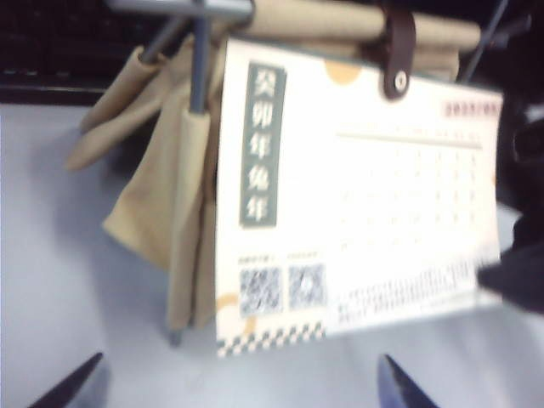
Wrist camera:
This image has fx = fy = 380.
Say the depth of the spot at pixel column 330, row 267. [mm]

Approximately 168 mm.

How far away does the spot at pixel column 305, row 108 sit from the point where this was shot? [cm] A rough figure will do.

Roughly 16 cm.

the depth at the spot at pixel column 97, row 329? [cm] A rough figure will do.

19 cm from the camera.

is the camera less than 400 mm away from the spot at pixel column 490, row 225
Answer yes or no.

yes

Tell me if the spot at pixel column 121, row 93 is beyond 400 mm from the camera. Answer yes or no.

no

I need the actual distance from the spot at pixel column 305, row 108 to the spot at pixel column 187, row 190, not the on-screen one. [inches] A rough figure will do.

roughly 2 in

